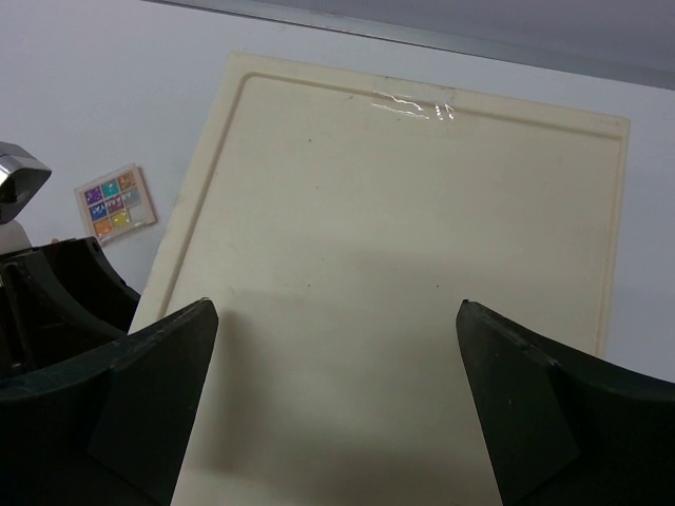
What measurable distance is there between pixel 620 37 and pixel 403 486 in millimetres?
478

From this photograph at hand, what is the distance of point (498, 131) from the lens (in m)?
0.167

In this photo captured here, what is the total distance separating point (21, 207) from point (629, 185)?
1.624 ft

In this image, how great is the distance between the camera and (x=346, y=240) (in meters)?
0.159

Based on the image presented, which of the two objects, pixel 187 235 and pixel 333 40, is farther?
pixel 333 40

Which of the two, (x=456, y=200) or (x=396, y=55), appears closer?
(x=456, y=200)

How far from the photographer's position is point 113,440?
84 mm

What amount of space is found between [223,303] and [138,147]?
0.369 m

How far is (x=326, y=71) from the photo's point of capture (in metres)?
0.179

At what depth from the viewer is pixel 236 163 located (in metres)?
0.169

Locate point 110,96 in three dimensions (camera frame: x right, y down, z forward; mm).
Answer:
(-256, -178, 472)

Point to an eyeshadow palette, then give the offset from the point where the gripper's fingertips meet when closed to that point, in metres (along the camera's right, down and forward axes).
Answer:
(116, 202), offset (-0.228, -0.072, 0.285)

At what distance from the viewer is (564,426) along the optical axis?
77 millimetres

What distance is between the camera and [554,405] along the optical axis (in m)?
0.081

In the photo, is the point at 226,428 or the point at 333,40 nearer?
the point at 226,428

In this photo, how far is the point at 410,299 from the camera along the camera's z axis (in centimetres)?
15.1

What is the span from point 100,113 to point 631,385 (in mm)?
538

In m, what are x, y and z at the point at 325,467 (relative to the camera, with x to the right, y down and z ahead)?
(-0.003, 0.072, 0.137)
